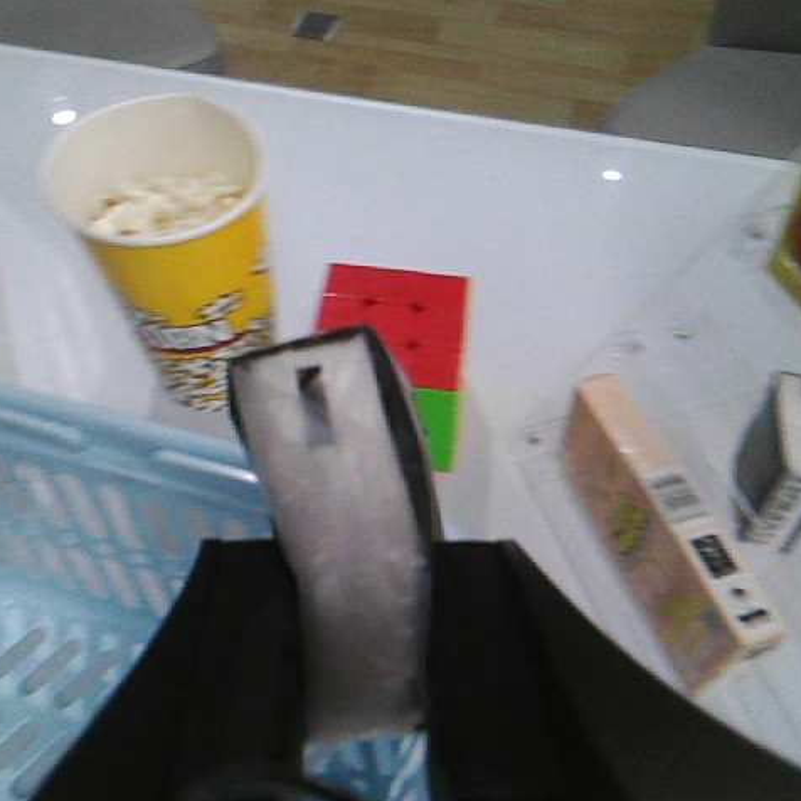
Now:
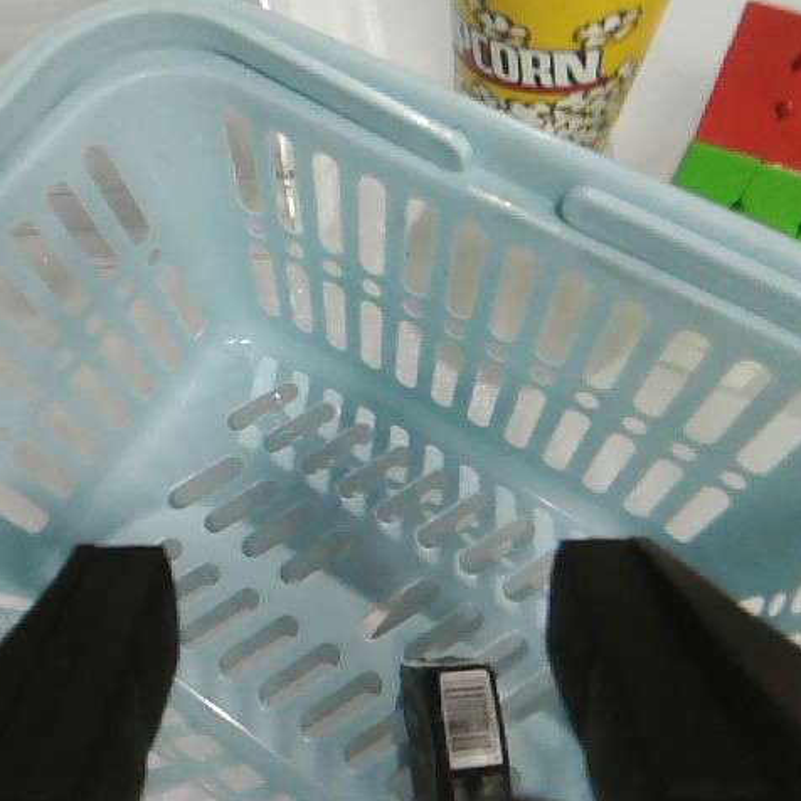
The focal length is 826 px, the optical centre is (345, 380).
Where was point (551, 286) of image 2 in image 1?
[175, 517]
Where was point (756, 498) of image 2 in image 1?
hidden
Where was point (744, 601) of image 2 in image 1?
hidden
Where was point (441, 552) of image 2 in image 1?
hidden
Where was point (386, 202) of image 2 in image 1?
[44, 477]
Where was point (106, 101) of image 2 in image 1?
out of view
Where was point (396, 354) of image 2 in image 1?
[113, 584]
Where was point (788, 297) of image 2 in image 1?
hidden
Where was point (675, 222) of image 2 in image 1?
[223, 464]
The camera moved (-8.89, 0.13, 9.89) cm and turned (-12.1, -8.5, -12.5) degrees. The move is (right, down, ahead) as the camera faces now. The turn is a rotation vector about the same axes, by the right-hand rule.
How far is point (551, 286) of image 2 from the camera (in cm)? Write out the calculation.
Match in image 1: (175, 517)
Lens distortion: small
Without the rotation = (175, 517) rotated by (12.1, 8.5, 12.5) degrees = (294, 316)
Disparity in x = 294 − 551 = -257 px
Pixels from centre = 294 − 345 = -51 px
Depth = (focal length × move right − pixels from centre × move ahead) / disparity = (826 × (-8.89) − (-51) × 9.89) / (-257) = (-7343.14 − (-504.39)) / (-257) = -6838.75 / (-257) = 26.6 cm
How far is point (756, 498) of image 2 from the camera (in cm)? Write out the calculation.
Match in image 1: hidden, so can't triangulate
Depth by eye ≈ 28.8 cm
